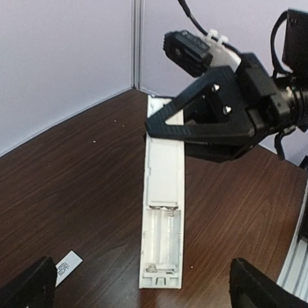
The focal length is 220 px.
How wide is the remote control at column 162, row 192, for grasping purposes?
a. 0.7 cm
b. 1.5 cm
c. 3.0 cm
c
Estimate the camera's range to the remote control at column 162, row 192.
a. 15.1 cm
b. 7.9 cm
a
